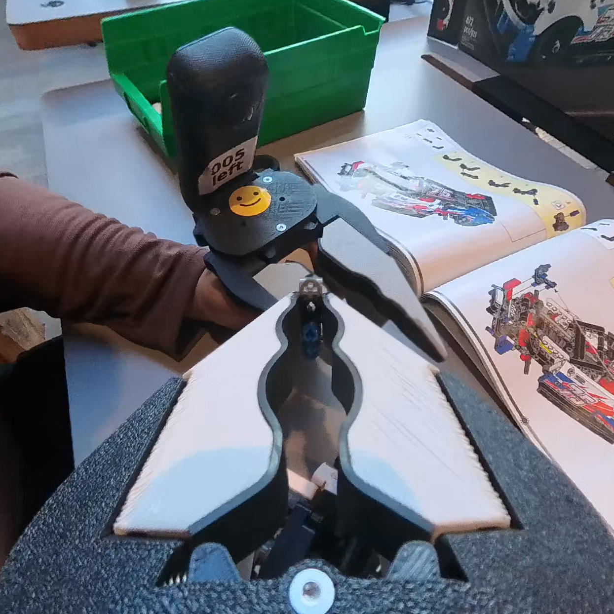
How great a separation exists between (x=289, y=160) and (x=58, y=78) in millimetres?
2708

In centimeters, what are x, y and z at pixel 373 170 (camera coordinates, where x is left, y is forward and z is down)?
(-7.6, 46.0, -15.0)

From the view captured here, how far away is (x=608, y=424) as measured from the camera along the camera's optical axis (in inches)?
10.60

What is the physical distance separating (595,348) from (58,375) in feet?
1.62

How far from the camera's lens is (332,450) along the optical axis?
26.9 centimetres

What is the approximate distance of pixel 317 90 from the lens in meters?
0.51

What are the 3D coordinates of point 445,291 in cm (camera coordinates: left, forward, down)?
(-11.1, 31.5, -1.0)

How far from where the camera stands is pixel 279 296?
8.34 inches

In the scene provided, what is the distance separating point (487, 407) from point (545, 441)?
230 millimetres

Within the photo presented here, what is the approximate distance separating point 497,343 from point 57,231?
343 millimetres

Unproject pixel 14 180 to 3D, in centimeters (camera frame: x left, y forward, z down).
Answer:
(23.8, 34.0, -10.0)

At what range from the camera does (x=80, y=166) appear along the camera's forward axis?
512mm

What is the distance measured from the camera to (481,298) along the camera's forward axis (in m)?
0.31

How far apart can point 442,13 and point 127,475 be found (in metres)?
0.84

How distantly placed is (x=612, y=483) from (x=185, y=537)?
0.975 feet

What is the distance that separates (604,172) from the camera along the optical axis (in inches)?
18.45

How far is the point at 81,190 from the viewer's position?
18.88 inches

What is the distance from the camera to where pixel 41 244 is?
0.31 m
